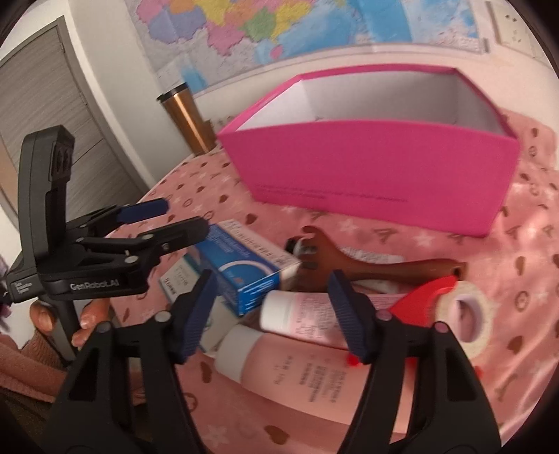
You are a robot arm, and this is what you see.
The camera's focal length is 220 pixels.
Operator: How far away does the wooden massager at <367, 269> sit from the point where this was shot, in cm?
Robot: 14.3 centimetres
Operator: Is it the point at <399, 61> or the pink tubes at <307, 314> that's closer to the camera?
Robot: The pink tubes at <307, 314>
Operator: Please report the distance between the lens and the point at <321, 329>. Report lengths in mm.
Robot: 116 millimetres
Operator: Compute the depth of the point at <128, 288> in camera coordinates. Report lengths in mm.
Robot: 93 millimetres
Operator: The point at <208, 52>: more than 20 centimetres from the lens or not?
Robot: Yes
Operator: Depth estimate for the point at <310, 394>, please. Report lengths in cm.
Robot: 8.9 centimetres
